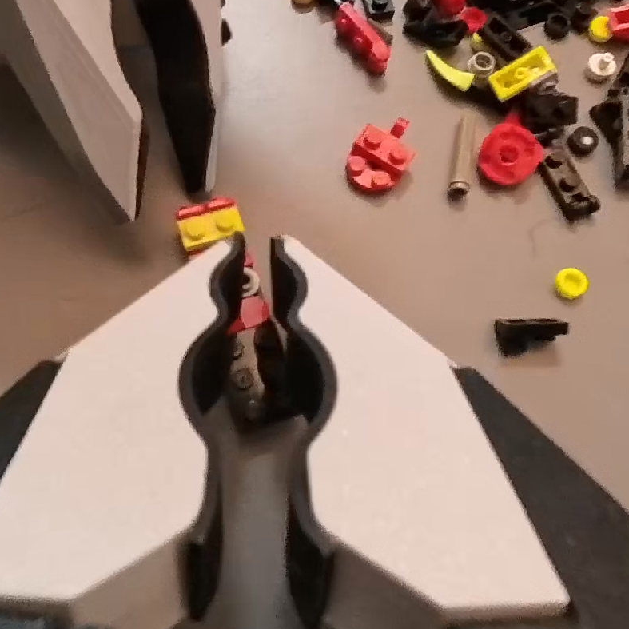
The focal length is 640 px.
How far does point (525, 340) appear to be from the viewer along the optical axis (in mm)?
171

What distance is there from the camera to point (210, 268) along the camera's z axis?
11.6cm

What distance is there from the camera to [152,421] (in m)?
0.083

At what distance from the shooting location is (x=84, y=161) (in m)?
0.139

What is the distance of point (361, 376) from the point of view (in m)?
0.094

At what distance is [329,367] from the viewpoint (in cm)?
9.6

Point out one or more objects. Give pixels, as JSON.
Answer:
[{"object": "assembly", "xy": [248, 307]}]
